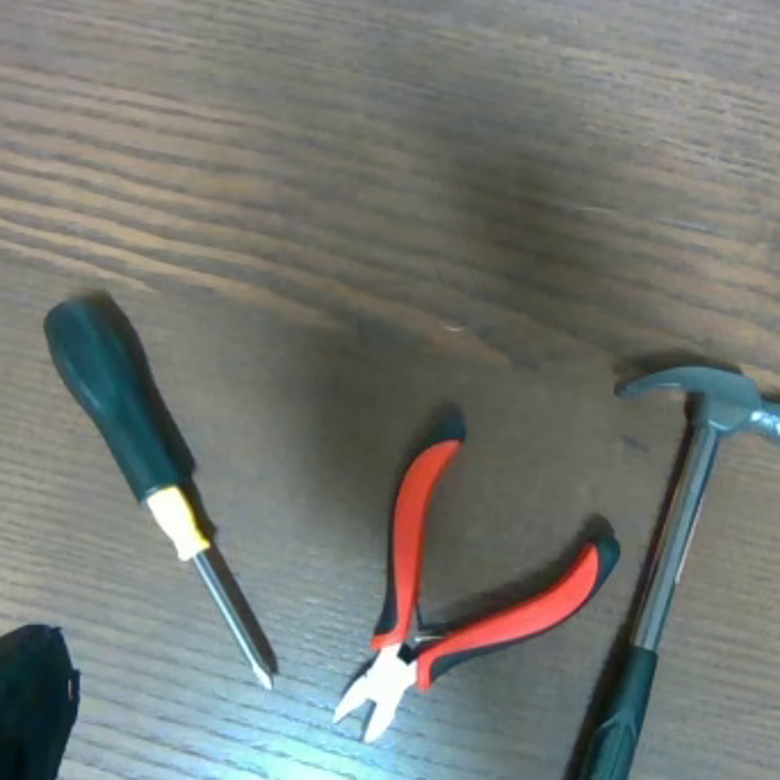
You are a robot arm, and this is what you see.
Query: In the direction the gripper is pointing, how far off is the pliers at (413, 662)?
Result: 11.2 centimetres
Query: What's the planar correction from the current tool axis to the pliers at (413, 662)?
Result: 0.6 centimetres left and 10.9 centimetres down
